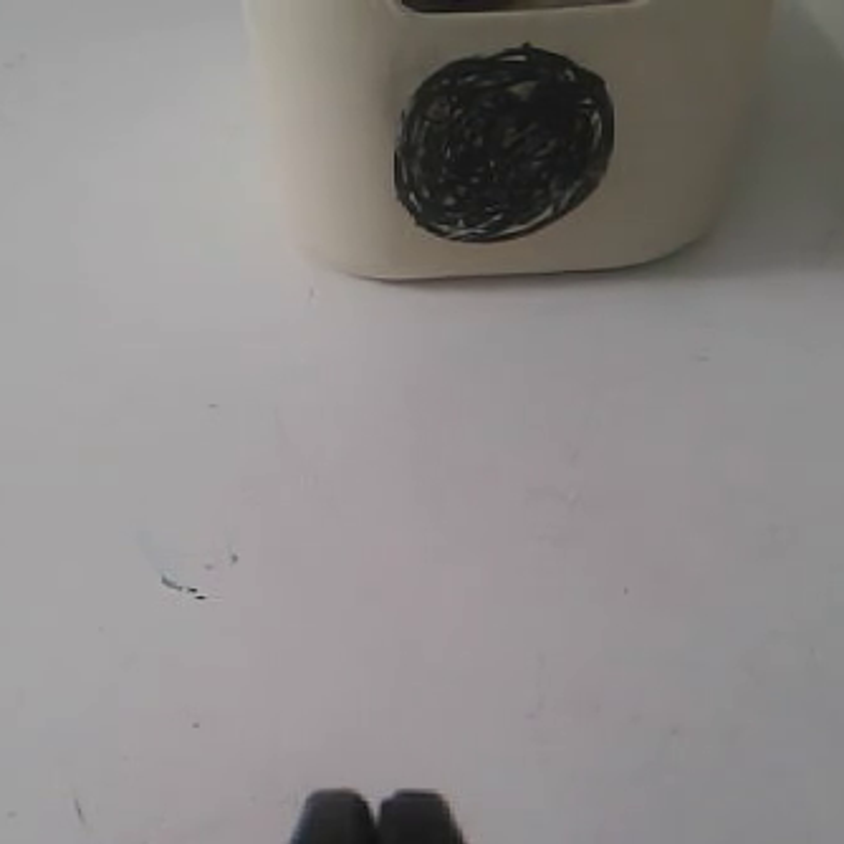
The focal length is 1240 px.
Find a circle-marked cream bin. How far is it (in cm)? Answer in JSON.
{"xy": [509, 140], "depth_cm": 38.3}
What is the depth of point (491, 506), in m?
0.34
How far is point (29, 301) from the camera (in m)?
0.43
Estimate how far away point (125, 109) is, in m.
0.54
